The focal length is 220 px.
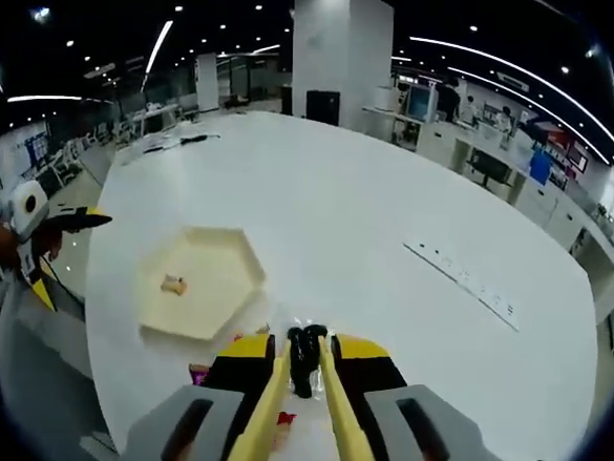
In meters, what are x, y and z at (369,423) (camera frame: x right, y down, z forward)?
(0.018, 0.054, 0.043)

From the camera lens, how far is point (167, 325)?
0.242 metres

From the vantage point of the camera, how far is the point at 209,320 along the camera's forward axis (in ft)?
0.828

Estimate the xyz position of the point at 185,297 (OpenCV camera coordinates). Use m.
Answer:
(-0.179, 0.097, 0.281)

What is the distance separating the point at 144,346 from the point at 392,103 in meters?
2.799

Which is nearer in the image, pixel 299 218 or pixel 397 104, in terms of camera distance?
pixel 299 218

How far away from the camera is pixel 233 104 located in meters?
5.269

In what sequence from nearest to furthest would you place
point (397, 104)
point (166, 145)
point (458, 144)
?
point (166, 145) < point (458, 144) < point (397, 104)

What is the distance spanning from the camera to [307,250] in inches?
14.83

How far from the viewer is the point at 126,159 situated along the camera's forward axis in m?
0.820

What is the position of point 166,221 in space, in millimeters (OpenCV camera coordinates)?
(-317, -24, 430)

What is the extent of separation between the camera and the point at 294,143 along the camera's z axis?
0.855m

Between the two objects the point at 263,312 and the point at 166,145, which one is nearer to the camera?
the point at 263,312

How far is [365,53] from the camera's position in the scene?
212.6cm

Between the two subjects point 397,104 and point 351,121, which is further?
point 351,121

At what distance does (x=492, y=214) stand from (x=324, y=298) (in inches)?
24.61

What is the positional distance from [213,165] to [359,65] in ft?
8.569

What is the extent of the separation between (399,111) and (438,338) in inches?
102.90

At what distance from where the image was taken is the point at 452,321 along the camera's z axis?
26.2 cm

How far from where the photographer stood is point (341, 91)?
2.365 m

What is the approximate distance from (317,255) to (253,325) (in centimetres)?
15.7

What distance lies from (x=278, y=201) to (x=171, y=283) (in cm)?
29.4

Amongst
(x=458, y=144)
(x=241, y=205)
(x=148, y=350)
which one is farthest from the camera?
(x=458, y=144)
